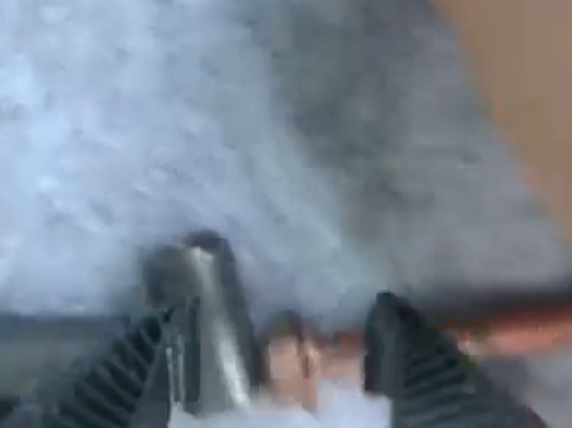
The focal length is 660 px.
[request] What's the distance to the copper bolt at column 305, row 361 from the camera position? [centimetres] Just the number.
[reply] 14.2
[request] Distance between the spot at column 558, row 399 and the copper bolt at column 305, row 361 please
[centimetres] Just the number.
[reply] 6.2
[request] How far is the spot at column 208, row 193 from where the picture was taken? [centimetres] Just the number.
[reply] 14.2
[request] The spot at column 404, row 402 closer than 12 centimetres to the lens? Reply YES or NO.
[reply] YES.
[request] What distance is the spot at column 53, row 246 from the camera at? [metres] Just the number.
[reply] 0.140
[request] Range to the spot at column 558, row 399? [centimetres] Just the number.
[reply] 16.0
